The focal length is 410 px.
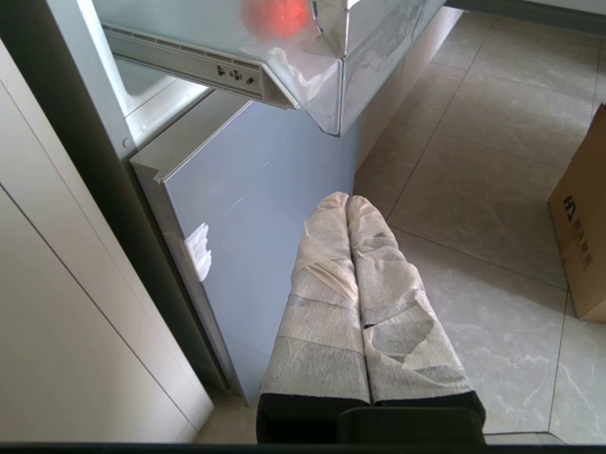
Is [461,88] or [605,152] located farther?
[461,88]

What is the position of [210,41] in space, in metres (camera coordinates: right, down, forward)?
(-0.084, -0.169, 0.375)

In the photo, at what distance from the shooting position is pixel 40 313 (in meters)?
0.457

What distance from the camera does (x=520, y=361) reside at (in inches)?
44.16

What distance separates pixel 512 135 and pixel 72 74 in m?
1.810

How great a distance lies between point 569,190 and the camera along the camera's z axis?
4.452ft

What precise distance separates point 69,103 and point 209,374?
71.9cm

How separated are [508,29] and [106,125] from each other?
2.614m

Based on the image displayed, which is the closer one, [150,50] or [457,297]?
[150,50]

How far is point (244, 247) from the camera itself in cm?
66.8

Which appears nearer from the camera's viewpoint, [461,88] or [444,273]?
[444,273]

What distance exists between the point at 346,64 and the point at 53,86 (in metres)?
0.277

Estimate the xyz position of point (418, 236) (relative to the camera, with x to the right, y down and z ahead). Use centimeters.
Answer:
(39.5, 3.2, 141.2)

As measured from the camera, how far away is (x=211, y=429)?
101.8cm

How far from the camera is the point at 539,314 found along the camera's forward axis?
47.61 inches

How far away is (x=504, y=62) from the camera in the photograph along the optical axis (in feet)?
7.086

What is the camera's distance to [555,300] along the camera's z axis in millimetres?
1238

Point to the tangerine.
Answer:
(274, 16)
